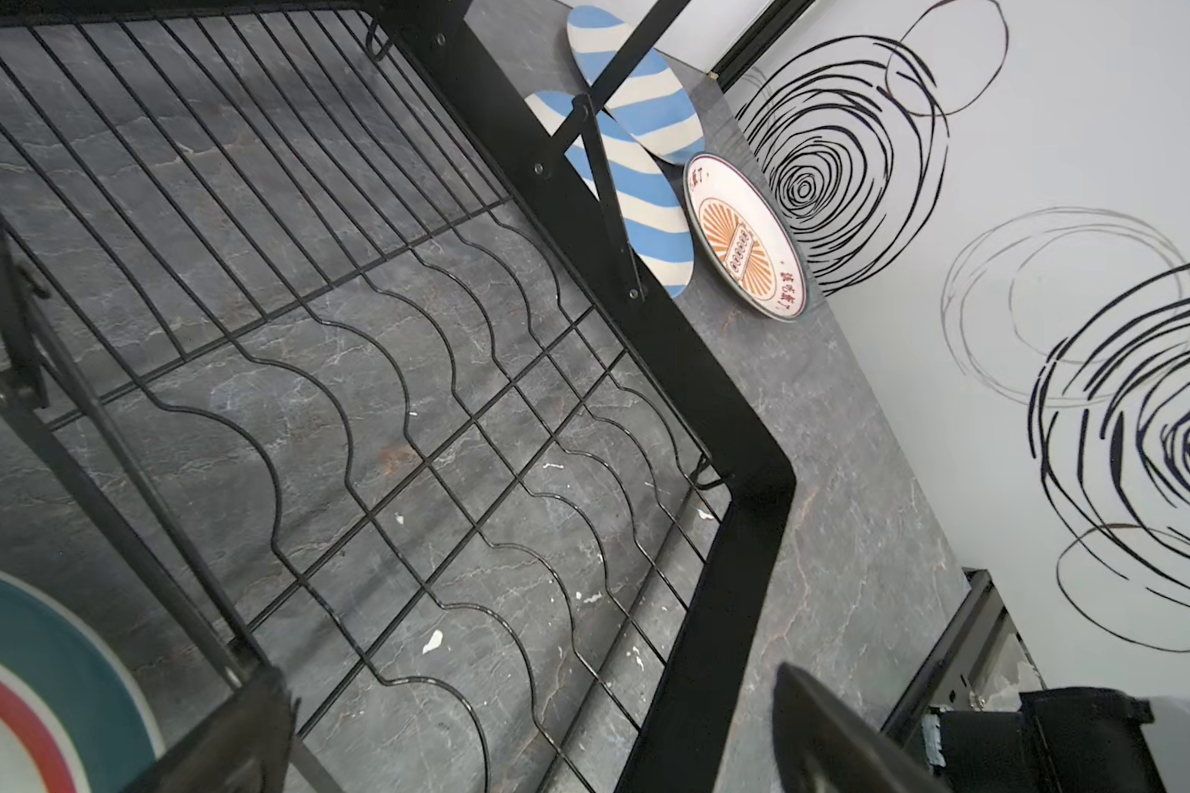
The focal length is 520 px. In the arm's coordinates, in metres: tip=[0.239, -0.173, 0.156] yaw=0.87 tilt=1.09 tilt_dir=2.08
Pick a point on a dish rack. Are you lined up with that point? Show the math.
Dish rack: at (188, 164)
Spot straight below the gripper: (329, 692)
Error right in the image ≈ -0.105 m
Error up in the image ≈ 0.203 m
Image right, in the arm's axes = (cos(yaw), sin(yaw)) = (cos(0.87), sin(0.87)) = (0.645, 0.764)
Image up, in the arm's axes = (-sin(yaw), cos(yaw)) = (-0.764, 0.645)
Move = error right * image right + error up * image up = -0.105 * (0.645, 0.764) + 0.203 * (-0.764, 0.645) = (-0.223, 0.051) m
Target = tip + move = (0.239, -0.173) + (-0.223, 0.051) = (0.016, -0.122) m
Distance to move = sqrt((-0.223)^2 + 0.051^2) = 0.229 m
Lined up (within 0.02 m)? 0.229 >= 0.02, so no
